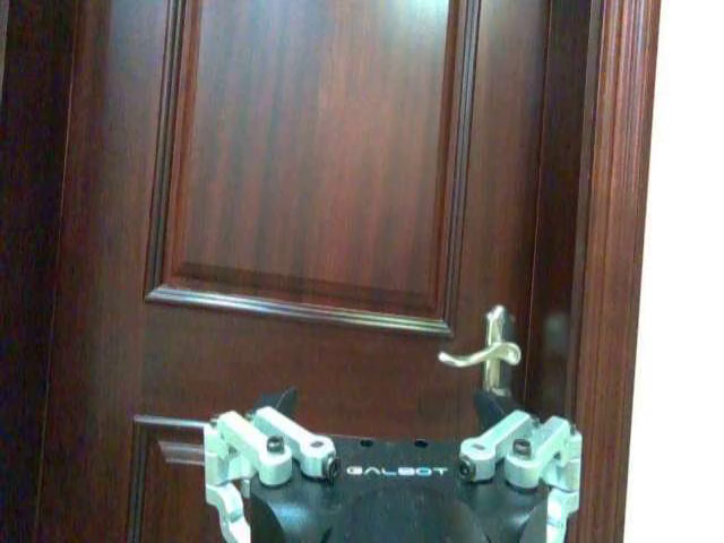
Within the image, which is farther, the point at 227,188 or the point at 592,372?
the point at 227,188

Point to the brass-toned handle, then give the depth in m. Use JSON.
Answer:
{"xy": [483, 355], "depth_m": 0.506}

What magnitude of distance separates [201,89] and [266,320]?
263 millimetres

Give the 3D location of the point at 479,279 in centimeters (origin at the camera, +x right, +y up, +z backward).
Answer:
(16.7, -0.5, -55.0)

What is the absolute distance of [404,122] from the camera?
0.546 m

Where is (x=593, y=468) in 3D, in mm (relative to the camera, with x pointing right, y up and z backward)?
(272, -175, -441)

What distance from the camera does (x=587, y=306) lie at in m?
0.452

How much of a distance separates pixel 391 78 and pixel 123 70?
37.8 centimetres

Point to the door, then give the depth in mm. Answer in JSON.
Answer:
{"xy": [317, 171], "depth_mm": 533}

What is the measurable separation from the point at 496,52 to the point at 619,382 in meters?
0.387

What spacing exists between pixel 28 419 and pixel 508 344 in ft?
2.076

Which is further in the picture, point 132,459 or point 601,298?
point 132,459

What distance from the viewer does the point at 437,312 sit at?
0.544 metres

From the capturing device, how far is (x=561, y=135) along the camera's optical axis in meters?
0.511

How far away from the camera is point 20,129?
0.430 metres

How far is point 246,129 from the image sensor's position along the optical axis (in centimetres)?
52.5

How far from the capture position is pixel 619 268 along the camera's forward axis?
0.447 meters

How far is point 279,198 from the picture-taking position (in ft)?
1.731
